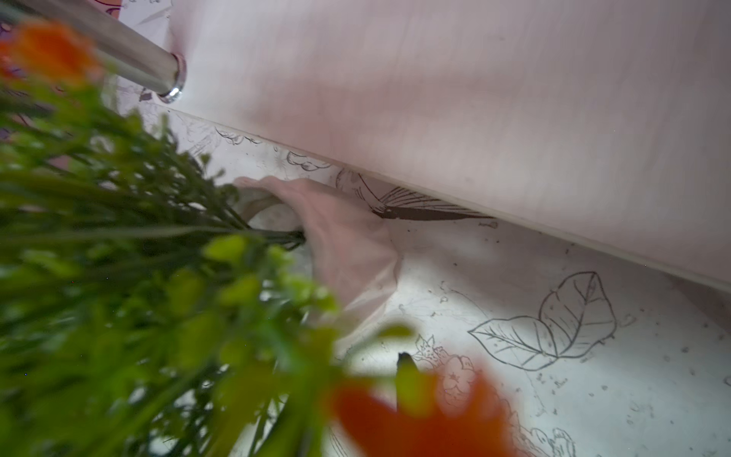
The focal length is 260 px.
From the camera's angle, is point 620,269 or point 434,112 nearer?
point 434,112

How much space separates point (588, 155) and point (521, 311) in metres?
0.088

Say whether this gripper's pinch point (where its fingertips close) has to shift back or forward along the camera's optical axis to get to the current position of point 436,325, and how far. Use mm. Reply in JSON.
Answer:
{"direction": "forward", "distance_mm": 58}

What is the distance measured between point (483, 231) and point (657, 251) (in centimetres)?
7.7

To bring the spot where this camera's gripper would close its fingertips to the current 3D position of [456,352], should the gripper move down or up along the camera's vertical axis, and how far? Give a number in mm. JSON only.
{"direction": "down", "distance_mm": 18}

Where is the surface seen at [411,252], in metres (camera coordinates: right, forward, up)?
(0.034, 0.163, -0.017)

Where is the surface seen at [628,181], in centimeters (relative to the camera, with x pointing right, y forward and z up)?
(7.8, 7.3, 1.1)

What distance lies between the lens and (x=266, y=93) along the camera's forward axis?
133mm

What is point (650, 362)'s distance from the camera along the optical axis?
11.5cm

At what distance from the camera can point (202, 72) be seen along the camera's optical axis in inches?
6.17

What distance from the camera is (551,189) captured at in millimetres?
81

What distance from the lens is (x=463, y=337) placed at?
147 millimetres

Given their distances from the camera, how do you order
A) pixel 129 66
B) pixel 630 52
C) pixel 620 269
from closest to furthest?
pixel 630 52, pixel 620 269, pixel 129 66

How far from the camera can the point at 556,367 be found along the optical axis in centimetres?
12.9

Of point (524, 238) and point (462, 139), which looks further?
point (524, 238)

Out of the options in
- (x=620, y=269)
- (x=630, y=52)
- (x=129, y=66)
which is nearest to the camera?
(x=630, y=52)

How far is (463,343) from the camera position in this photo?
0.147 m

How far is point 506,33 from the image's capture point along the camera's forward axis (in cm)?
8.9

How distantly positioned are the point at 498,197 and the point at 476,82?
3.9 centimetres

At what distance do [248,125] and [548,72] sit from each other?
0.132 meters

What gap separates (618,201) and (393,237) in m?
0.109

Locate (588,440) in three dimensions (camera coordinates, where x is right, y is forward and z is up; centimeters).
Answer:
(11.0, 12.2, -9.6)

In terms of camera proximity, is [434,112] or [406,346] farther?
[406,346]

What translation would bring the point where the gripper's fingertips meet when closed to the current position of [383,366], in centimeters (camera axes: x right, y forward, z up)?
(1.6, 6.9, -3.5)

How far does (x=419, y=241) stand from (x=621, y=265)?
0.095 metres

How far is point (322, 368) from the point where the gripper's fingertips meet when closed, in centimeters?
4.2

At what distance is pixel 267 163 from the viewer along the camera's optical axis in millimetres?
218
